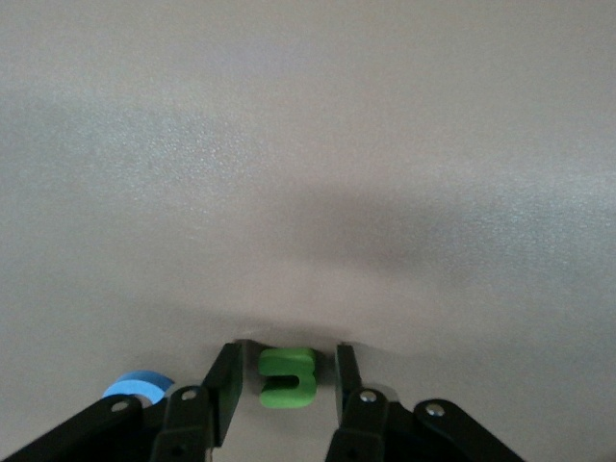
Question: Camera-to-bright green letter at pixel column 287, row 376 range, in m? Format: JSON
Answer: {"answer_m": 0.159}

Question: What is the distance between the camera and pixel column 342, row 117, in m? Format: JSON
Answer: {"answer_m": 0.147}

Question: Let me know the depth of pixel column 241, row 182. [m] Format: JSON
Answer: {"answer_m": 0.151}

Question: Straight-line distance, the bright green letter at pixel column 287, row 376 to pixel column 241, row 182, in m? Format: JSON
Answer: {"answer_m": 0.084}

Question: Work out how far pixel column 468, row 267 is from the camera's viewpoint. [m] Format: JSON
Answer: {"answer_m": 0.153}

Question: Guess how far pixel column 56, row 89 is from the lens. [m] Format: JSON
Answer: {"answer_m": 0.149}

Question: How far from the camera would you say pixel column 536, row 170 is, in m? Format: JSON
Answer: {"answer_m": 0.147}

